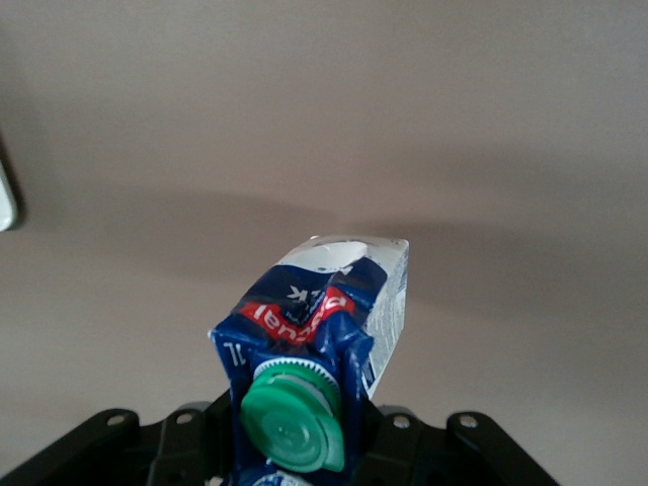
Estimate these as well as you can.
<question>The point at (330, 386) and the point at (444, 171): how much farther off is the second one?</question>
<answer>by 10.0 inches</answer>
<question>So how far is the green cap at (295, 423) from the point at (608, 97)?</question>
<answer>Close to 14.7 inches.</answer>
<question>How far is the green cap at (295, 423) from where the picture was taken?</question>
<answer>Somewhere near 4.2 inches.</answer>
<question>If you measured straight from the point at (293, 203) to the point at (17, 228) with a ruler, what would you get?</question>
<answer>Around 12.6 inches, point to point.</answer>
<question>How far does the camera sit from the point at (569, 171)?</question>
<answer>14.0 inches from the camera.</answer>
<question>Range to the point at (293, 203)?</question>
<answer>The camera is 15.5 inches from the point at (293, 203).</answer>
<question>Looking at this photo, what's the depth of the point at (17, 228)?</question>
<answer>I'd estimate 17.3 inches.</answer>
